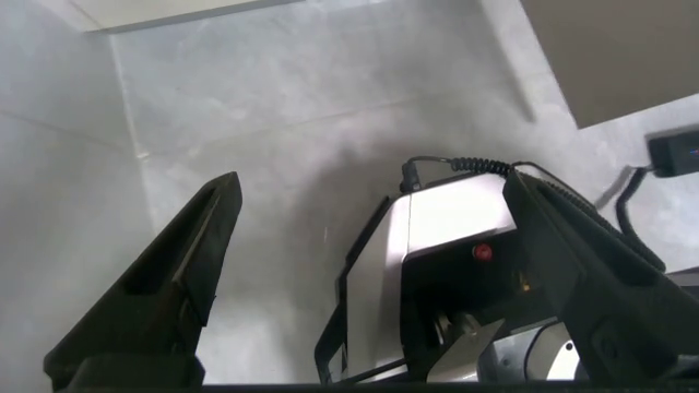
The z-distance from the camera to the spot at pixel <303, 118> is 0.795 meters.
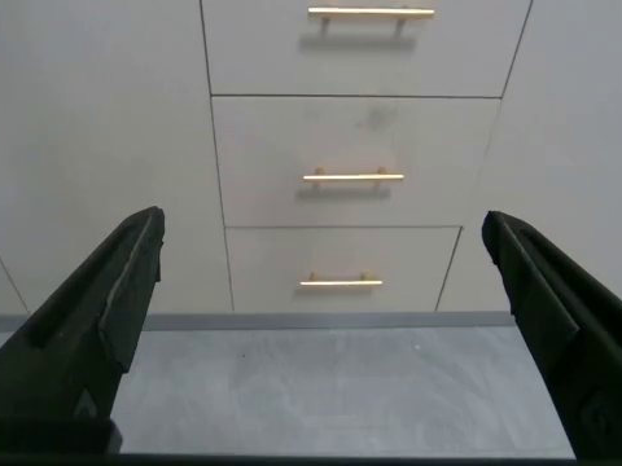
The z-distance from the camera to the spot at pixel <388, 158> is 0.700 meters.
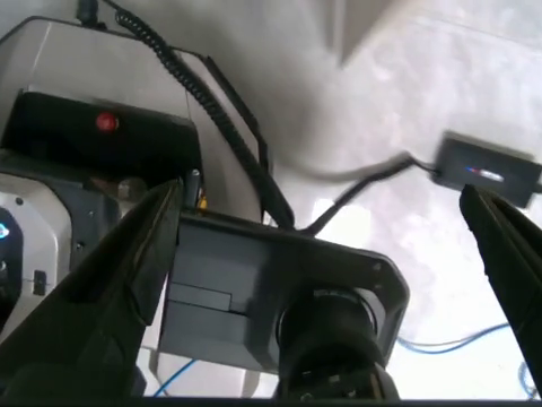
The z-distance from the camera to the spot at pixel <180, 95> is 0.531 meters.
